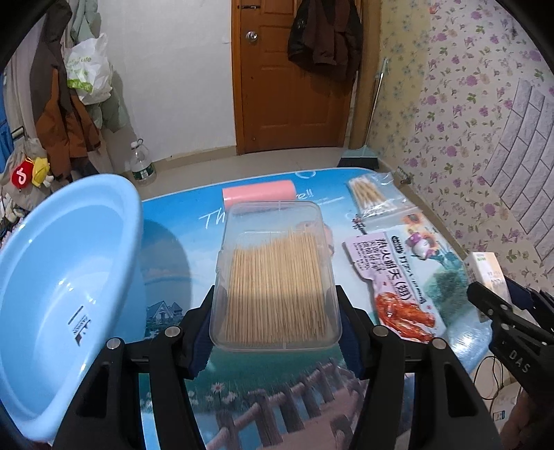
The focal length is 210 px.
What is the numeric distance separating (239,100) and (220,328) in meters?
1.465

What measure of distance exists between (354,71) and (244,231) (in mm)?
1545

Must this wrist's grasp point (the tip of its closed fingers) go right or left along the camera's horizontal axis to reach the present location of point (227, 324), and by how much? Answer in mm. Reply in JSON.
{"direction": "left", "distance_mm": 23}

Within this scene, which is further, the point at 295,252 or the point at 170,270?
the point at 170,270

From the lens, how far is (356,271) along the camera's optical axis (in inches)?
7.88

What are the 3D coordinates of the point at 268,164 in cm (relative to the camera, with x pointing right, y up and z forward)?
(-5.5, 48.4, 142.0)

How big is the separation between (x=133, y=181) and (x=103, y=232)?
144.6 centimetres

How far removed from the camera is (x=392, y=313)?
0.156 meters

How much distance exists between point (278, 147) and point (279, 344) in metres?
1.628

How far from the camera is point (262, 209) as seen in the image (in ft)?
0.432

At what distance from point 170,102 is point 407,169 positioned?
160.7 cm

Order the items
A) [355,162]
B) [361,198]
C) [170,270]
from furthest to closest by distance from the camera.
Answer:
[355,162] > [361,198] > [170,270]

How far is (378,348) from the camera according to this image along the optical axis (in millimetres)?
64

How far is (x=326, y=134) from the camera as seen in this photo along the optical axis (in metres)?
1.555

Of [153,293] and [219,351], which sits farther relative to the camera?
[153,293]

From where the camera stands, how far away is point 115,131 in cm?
87.9

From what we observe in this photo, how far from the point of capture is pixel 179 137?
127.4cm

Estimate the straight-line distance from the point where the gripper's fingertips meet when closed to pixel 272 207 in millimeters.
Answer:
52

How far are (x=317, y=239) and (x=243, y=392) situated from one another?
0.121 meters

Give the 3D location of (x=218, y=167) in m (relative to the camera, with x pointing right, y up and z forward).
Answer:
(-0.403, 0.470, 1.396)

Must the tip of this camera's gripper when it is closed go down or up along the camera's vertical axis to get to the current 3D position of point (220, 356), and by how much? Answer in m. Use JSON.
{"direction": "down", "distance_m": 0.060}

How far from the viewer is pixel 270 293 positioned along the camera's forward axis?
10.4cm

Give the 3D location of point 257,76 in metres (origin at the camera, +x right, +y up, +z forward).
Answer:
(-0.126, 1.026, 1.104)

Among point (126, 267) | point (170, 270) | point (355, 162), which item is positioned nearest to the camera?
point (126, 267)

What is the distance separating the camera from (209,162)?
1.443 metres

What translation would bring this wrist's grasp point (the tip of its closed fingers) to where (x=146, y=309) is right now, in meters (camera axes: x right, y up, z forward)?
(-0.121, -0.036, 0.033)
